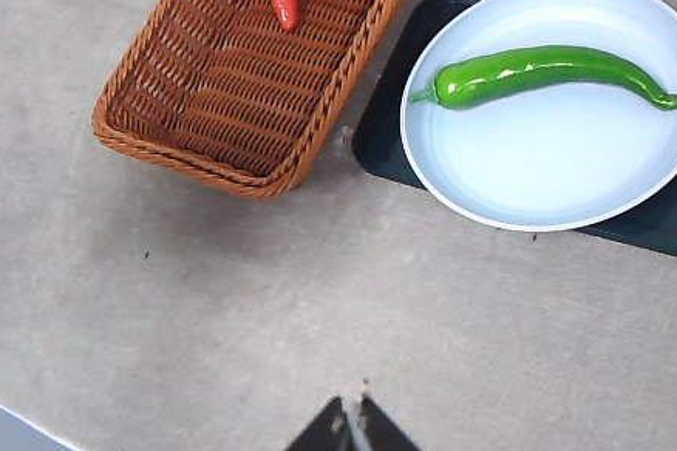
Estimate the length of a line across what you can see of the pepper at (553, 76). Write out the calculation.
True size ≈ 14.2 cm
Edges: (436, 75), (653, 77)
Apparent size = sqrt((653 - 436)^2 + (77 - 75)^2) = 217 px
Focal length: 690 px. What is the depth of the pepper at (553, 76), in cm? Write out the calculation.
Distance = focal length * true size / apparent size = 690 * 14.2 / 217 = 45.2 cm
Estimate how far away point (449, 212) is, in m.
0.494
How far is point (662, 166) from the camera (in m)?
0.441
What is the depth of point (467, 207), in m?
0.468
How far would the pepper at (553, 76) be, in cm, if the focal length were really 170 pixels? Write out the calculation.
Distance = focal length * true size / apparent size = 170 * 14.2 / 217 = 11.1 cm
